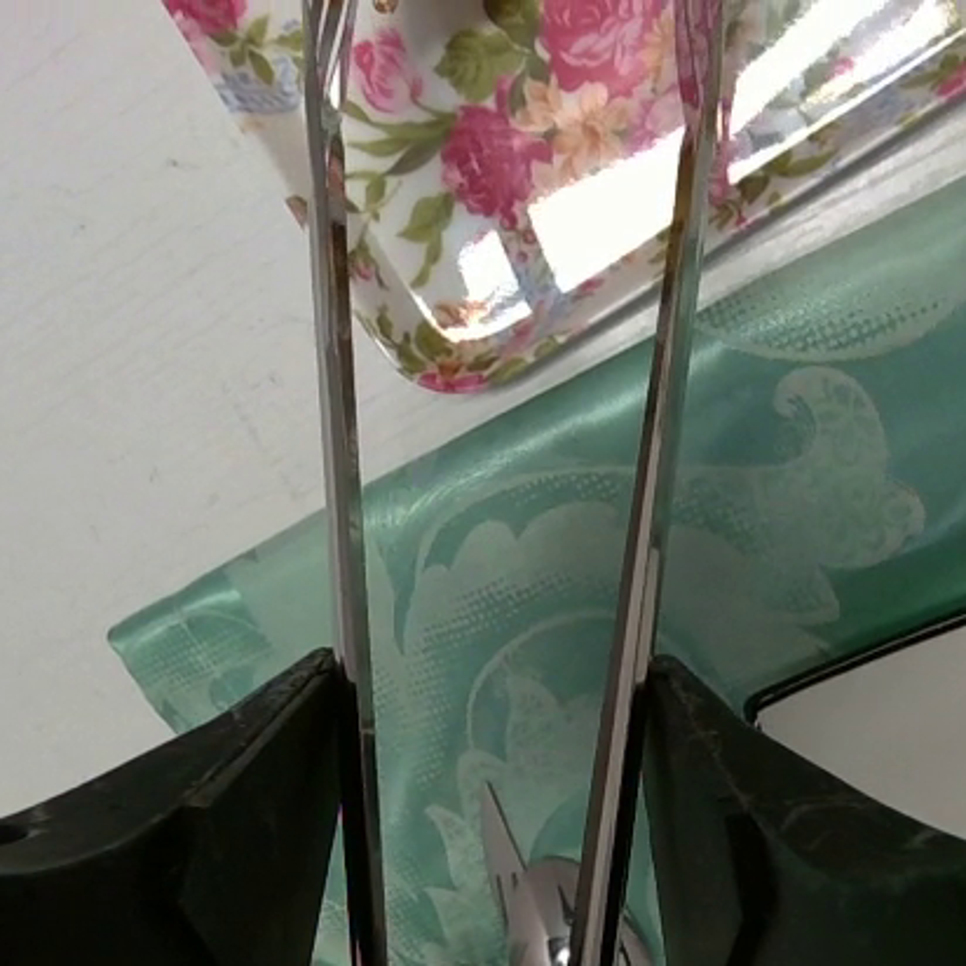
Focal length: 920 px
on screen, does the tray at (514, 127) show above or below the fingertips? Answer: Above.
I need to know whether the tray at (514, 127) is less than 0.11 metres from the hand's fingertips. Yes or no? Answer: No.
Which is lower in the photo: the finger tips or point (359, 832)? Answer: Point (359, 832).
